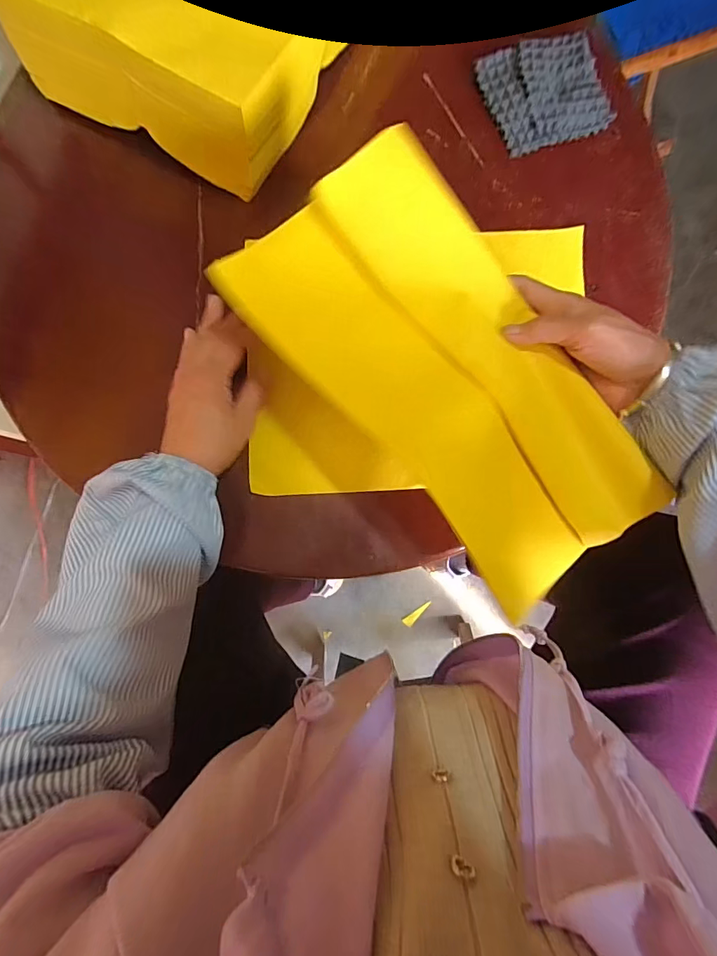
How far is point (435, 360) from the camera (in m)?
0.302
